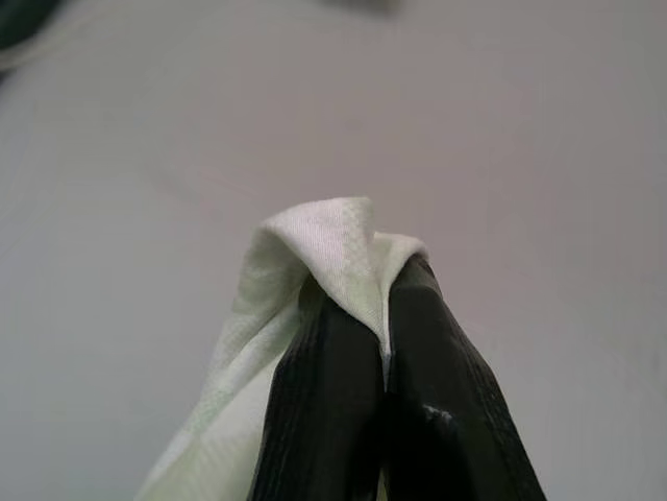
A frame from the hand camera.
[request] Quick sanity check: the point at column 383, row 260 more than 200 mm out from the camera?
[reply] No
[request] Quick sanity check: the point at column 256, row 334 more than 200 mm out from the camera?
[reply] No
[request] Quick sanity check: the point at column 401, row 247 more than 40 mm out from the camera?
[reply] Yes
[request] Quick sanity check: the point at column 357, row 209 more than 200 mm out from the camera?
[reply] No
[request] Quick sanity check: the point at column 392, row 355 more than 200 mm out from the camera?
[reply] No
